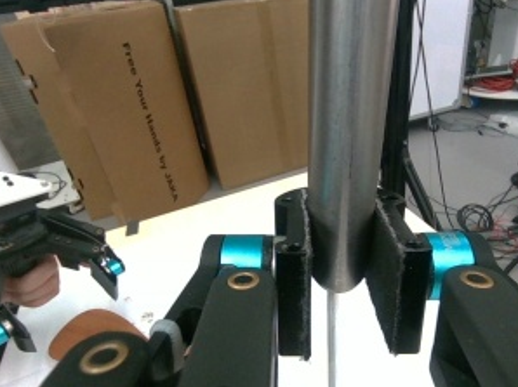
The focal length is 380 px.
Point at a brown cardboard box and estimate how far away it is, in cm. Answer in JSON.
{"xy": [92, 54], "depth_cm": 126.1}
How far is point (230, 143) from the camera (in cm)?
191.7
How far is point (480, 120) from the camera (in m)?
2.486
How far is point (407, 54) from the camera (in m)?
1.355
